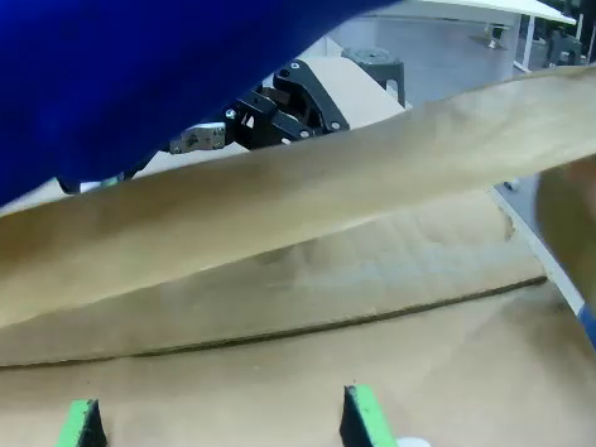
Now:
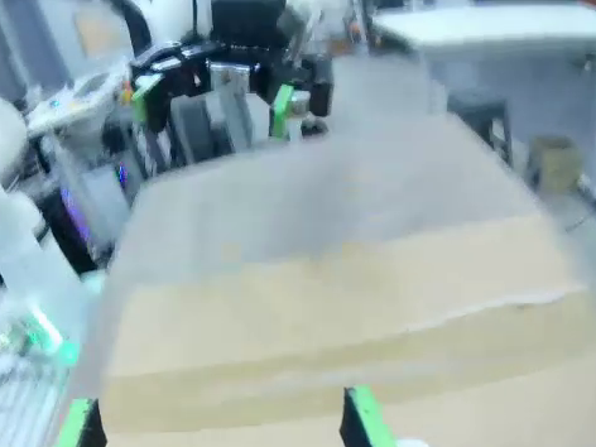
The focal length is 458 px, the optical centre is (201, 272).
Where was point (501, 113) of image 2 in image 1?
[399, 74]
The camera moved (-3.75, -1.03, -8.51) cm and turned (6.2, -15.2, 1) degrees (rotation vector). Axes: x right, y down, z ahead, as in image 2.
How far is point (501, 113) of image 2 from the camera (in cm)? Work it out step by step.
Same point in image 1: (399, 74)
Lens distortion: too large to triangulate
Depth by eye ≈ 169.7 cm
